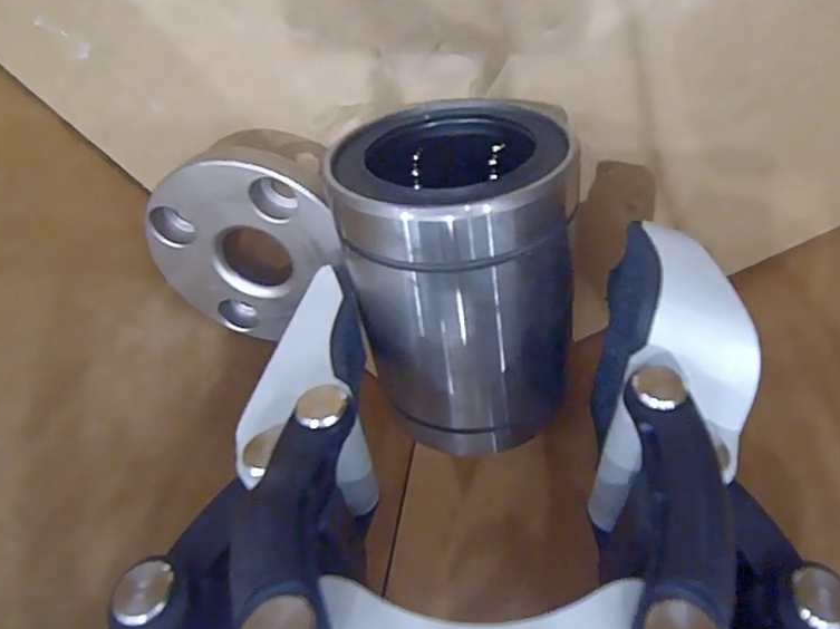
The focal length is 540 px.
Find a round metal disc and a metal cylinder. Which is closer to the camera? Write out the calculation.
Round metal disc: at (229, 248), depth ≈ 13.5 cm
Metal cylinder: at (453, 283), depth ≈ 9.5 cm
Depths: 9.5 < 13.5
Closer: metal cylinder
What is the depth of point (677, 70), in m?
0.117
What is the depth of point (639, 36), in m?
0.113
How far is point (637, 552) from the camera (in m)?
0.075
